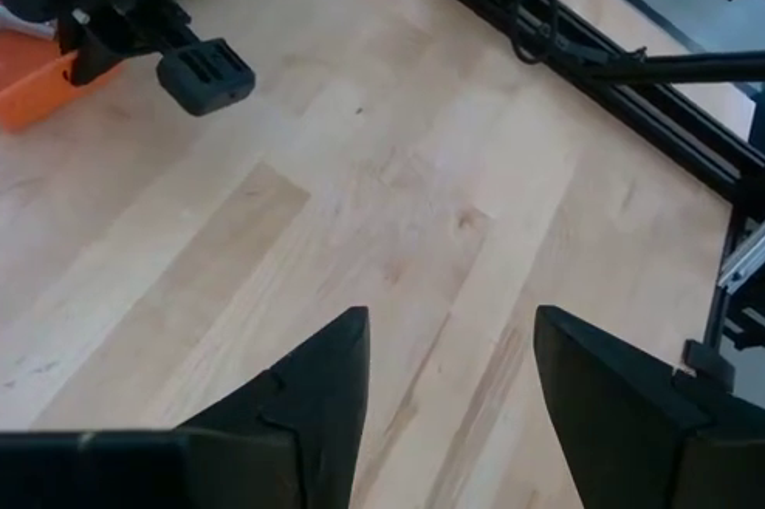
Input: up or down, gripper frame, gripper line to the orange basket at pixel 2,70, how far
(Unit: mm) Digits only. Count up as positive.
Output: 46
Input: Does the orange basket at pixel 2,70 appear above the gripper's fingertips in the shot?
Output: Yes.
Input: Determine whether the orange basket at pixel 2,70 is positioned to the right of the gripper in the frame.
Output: No.
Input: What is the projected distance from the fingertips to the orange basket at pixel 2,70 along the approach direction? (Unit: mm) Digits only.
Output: 268
